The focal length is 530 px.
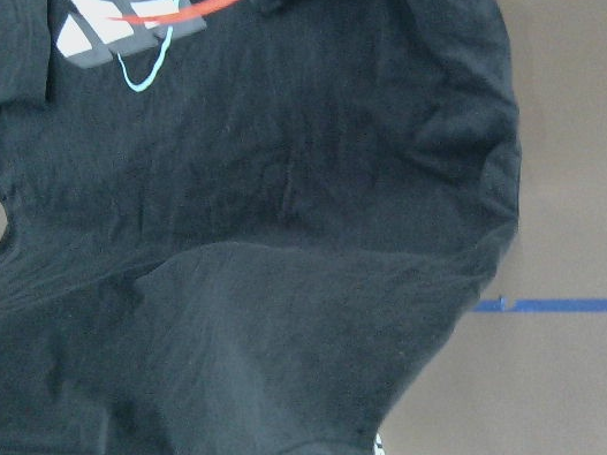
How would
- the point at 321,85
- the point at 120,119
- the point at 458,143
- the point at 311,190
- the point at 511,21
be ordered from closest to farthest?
the point at 511,21 → the point at 458,143 → the point at 321,85 → the point at 311,190 → the point at 120,119

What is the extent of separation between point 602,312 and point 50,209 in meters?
0.52

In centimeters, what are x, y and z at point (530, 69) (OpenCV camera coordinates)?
(13.2, -9.2, 30.3)

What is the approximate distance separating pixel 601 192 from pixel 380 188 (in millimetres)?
140

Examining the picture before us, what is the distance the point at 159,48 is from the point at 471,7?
0.24 meters

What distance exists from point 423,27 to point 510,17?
0.05 m

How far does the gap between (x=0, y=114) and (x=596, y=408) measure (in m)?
0.58

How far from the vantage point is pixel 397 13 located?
0.32 metres

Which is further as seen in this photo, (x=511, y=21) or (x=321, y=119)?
(x=321, y=119)

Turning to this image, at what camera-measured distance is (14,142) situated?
1.780ft

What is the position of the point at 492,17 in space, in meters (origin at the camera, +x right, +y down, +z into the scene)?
(0.109, -0.121, 0.301)

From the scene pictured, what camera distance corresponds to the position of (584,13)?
279 mm

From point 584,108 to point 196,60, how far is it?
0.882 feet

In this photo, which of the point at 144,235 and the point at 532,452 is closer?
the point at 532,452

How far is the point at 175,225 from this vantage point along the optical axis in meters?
0.48

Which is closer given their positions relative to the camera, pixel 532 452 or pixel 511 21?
pixel 511 21

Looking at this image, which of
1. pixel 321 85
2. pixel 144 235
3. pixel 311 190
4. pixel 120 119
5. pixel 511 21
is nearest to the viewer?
pixel 511 21

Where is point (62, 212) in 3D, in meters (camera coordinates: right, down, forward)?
(-0.248, -0.016, 0.557)

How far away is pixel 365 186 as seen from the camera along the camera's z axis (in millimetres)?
381

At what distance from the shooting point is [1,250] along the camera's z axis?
60.7 centimetres

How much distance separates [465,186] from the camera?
0.35 meters

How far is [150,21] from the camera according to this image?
40.7 centimetres

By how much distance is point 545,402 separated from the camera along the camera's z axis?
39.2 centimetres
